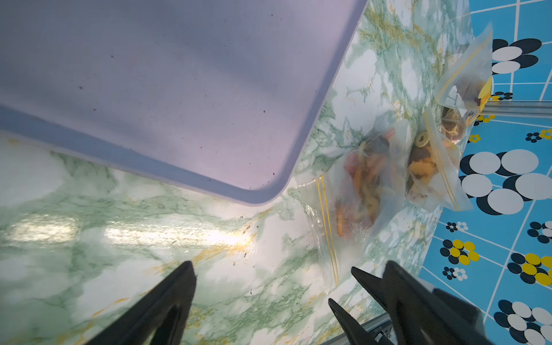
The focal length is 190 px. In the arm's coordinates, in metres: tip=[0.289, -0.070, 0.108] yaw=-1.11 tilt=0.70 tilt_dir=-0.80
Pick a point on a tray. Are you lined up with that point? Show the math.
Tray: pixel (179, 89)
Going straight down, the gripper lands at: (214, 199)
Offset right in the picture ≈ -0.017 m
Offset up in the picture ≈ 0.084 m
Picture right, in the arm's axes = (cos(yaw), sin(yaw)) = (cos(-1.11), sin(-1.11)) = (0.445, -0.896)
Picture up, in the arm's axes = (-sin(yaw), cos(yaw)) = (0.896, 0.445)
Move = offset right × picture right + offset up × picture up = -0.017 × (0.445, -0.896) + 0.084 × (0.896, 0.445) = (0.068, 0.053) m
New position = tip + move = (0.289, -0.070) + (0.068, 0.053) = (0.357, -0.017) m
Distance to move = √(0.068² + 0.053²) = 0.086 m
Lined up (within 0.02 m)? 0.086 ≥ 0.02, so no
